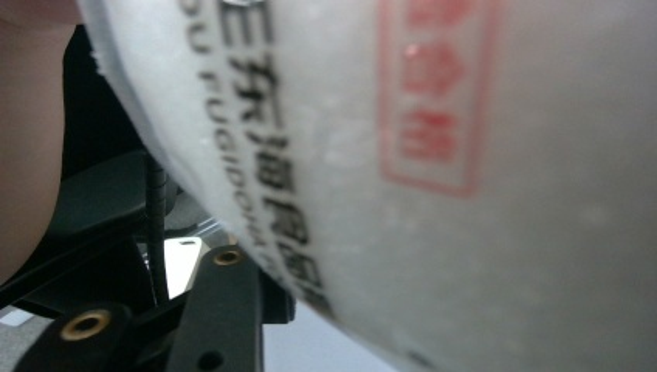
Query: Taking 1 in as the threshold, is the spot at (x=89, y=323) beyond it from the camera? (yes/no)
Result: Yes.
Query: Taking 4 in as the threshold, is the spot at (x=225, y=289) beyond it from the camera? (yes/no)
Result: No.
Query: Taking 4 in as the threshold, is the spot at (x=59, y=220) beyond it from the camera? (yes/no)
Result: Yes.
Query: Taking 6 in as the threshold, is the spot at (x=129, y=186) beyond it from the camera? (yes/no)
Result: Yes.
Query: Taking 6 in as the threshold, is the spot at (x=126, y=154) beyond it from the camera? (yes/no)
Result: Yes.
